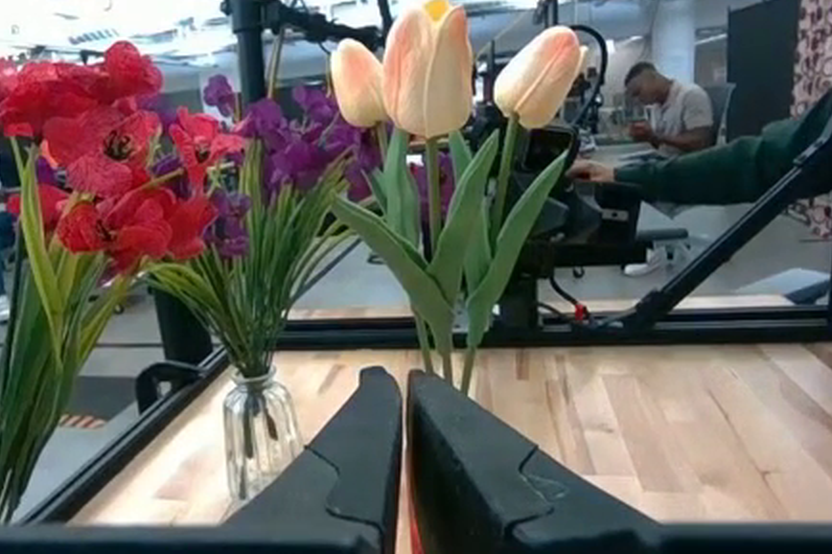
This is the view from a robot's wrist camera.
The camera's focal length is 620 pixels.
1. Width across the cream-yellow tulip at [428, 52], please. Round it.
~3cm
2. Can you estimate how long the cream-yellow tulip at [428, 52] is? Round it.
~4cm
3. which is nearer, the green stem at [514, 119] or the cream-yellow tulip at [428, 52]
the cream-yellow tulip
